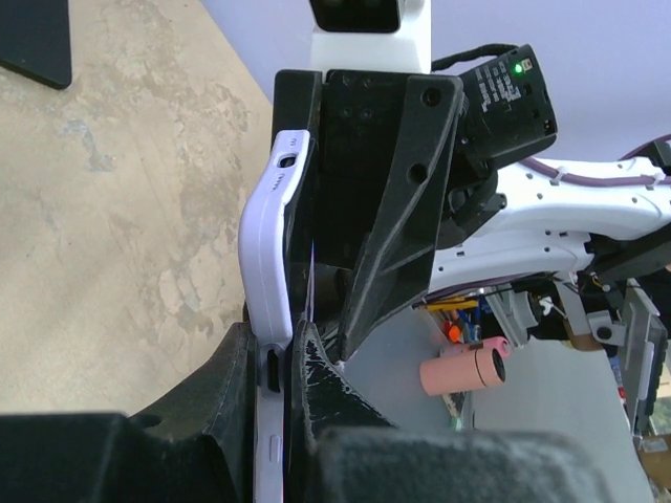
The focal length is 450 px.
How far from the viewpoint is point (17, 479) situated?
0.03 meters

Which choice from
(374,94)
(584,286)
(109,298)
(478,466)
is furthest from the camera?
(584,286)

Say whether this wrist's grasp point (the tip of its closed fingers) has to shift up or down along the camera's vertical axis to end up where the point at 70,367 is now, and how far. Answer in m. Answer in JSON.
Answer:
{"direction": "down", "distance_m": 0.062}

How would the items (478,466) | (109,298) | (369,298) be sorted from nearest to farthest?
1. (478,466)
2. (369,298)
3. (109,298)

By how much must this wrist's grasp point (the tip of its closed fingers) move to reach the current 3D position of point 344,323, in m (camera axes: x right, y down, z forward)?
(0.022, 0.000, 0.021)

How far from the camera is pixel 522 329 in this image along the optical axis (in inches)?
57.25

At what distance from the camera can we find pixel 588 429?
8.053ft

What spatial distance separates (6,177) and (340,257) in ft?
0.91

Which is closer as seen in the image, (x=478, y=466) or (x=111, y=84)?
(x=478, y=466)

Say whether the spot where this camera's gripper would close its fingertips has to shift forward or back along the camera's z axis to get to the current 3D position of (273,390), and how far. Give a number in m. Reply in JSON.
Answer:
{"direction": "back", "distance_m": 0.024}

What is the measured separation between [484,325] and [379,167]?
1.25 metres

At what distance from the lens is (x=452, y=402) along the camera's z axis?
2.924 feet

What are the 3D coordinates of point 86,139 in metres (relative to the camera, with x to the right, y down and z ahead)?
(-0.231, -0.104, 0.400)

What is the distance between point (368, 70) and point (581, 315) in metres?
0.80

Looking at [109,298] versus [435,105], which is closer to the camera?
[435,105]

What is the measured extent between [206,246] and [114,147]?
0.452 ft

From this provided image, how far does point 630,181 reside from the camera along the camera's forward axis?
1.337ft

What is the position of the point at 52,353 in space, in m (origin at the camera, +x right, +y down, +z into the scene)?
(-0.210, 0.076, 0.317)

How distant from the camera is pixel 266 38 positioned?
688 millimetres

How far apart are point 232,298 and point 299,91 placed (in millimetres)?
339

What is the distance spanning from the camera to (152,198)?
0.45m

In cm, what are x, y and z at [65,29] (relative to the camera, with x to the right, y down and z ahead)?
(-26.0, -21.4, 41.3)

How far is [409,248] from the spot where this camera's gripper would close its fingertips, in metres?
0.08

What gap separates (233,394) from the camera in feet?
0.29

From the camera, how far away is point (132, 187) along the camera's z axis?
0.43 meters

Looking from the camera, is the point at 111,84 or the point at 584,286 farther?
the point at 584,286

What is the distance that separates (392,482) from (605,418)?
293.5cm
